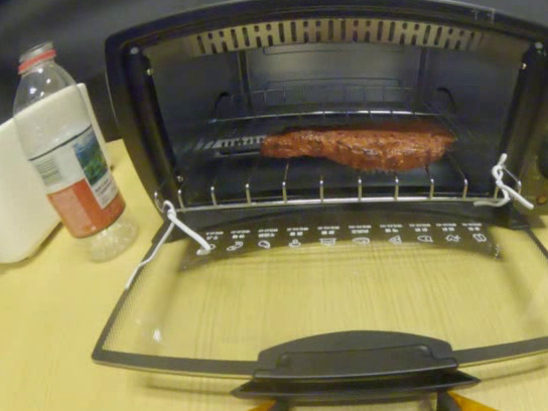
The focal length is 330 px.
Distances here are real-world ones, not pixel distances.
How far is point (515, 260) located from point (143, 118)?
0.309 meters

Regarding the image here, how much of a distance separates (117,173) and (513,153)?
509 millimetres

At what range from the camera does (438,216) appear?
242 millimetres

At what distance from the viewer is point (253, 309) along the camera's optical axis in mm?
209

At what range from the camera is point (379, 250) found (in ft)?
0.774

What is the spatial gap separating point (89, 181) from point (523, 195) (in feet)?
1.180

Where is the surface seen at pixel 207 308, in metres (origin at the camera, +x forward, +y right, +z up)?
(0.213, -0.050, -0.079)

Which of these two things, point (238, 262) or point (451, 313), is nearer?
point (451, 313)

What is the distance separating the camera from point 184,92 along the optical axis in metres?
0.259

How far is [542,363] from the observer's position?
0.402ft

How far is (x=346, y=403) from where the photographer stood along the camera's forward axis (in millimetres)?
138

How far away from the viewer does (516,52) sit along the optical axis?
0.500 feet

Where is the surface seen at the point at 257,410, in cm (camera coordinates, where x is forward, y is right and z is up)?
(12.0, -1.3, -10.4)

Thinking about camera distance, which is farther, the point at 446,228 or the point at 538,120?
the point at 446,228

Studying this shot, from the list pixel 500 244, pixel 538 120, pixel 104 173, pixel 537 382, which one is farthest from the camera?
pixel 104 173

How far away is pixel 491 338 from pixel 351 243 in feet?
0.438

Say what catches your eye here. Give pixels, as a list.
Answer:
- electric oven [361, 104]
- water bottle [65, 156]

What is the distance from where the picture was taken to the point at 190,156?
27.8cm
